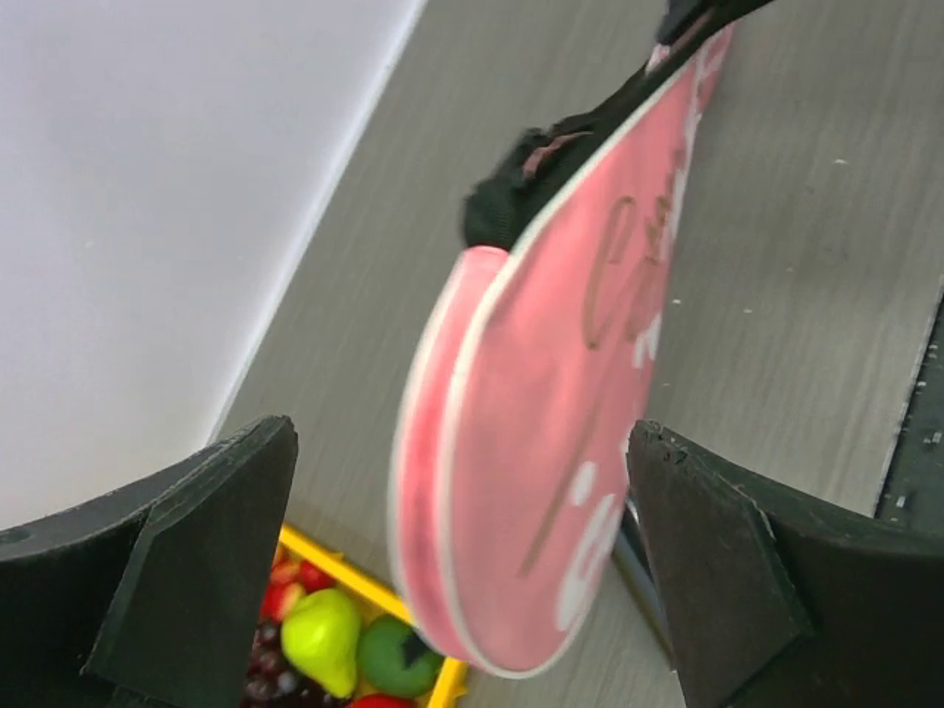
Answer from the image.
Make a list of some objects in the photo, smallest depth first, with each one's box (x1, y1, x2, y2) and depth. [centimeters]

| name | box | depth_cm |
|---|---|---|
| dark green fruit | [357, 615, 444, 699] | 48.9 |
| green pear | [282, 589, 361, 698] | 49.8 |
| yellow basket | [279, 525, 468, 708] | 51.1 |
| red fruit | [270, 583, 307, 622] | 55.8 |
| red fruit | [298, 560, 335, 593] | 57.4 |

